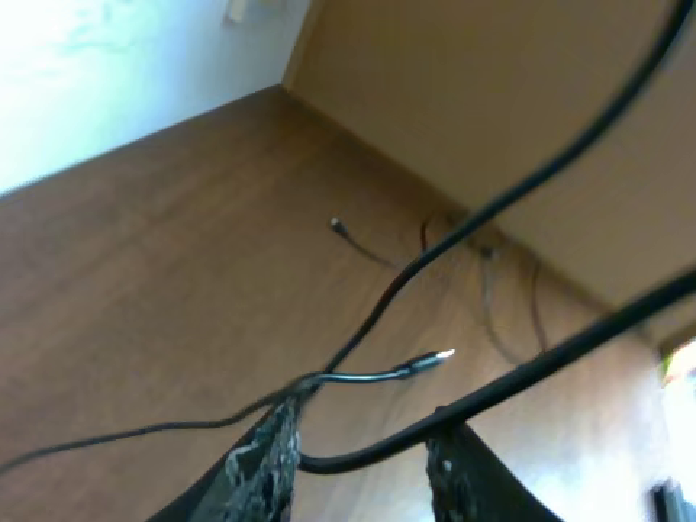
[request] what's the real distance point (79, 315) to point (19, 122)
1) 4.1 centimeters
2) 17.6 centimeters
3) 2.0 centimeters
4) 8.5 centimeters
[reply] 2
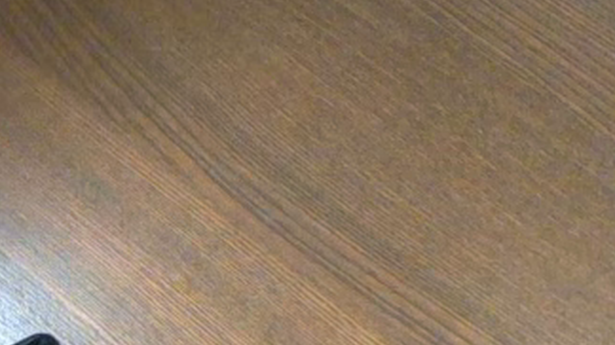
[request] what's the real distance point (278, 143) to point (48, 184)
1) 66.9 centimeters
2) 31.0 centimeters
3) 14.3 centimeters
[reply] 3
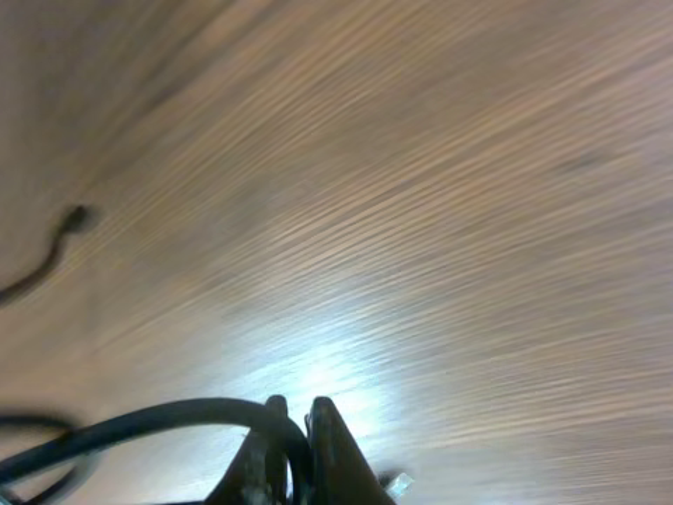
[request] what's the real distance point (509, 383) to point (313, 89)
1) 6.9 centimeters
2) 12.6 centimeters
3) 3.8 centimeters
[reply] 2
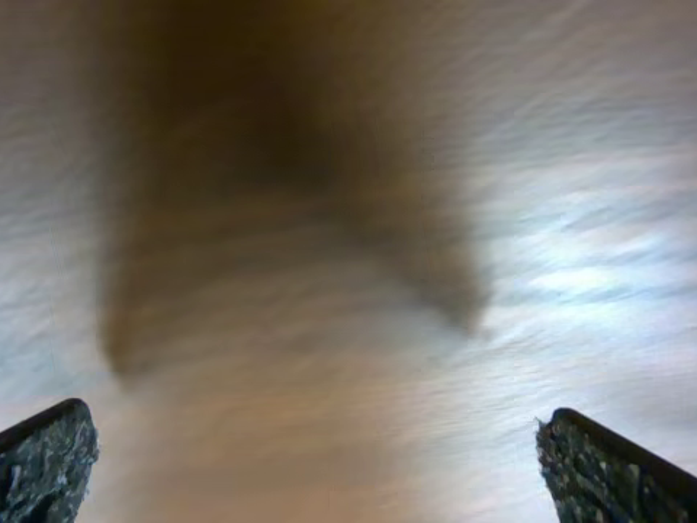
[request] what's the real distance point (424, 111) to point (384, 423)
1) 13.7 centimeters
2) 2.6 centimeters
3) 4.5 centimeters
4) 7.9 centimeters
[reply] 4
